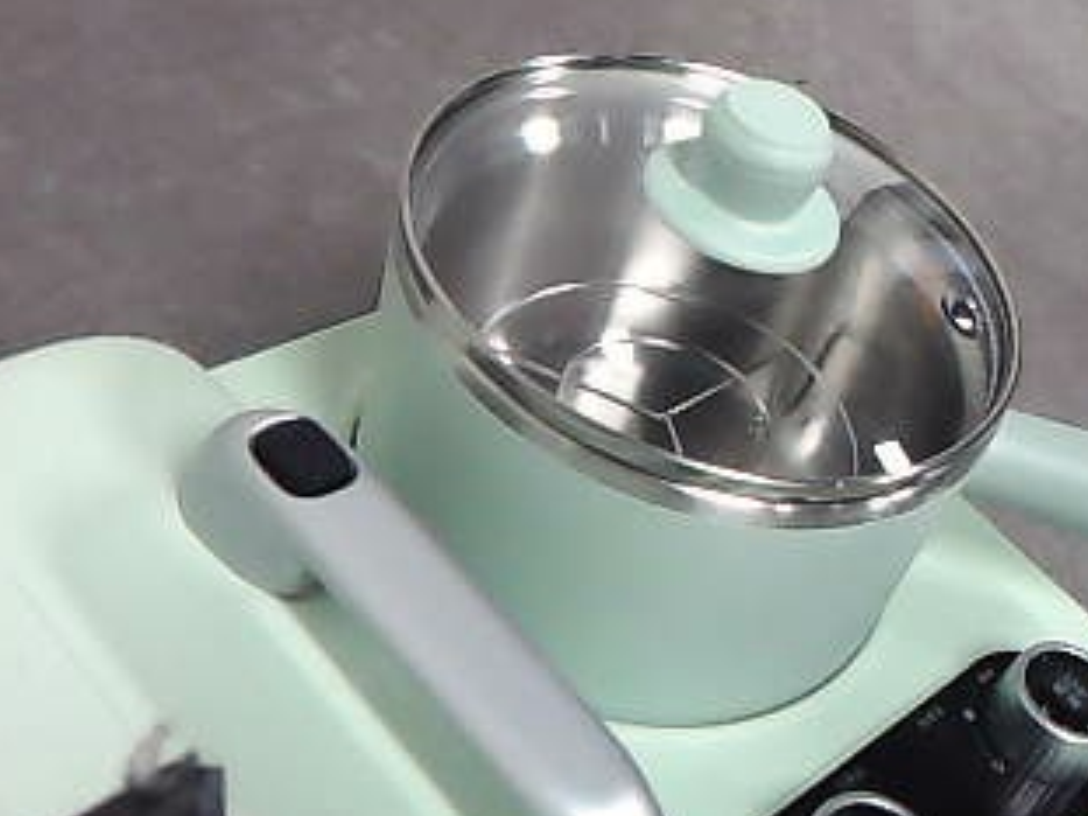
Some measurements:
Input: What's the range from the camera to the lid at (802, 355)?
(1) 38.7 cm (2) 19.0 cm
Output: (1)
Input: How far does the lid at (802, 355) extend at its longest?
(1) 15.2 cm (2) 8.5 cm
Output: (1)
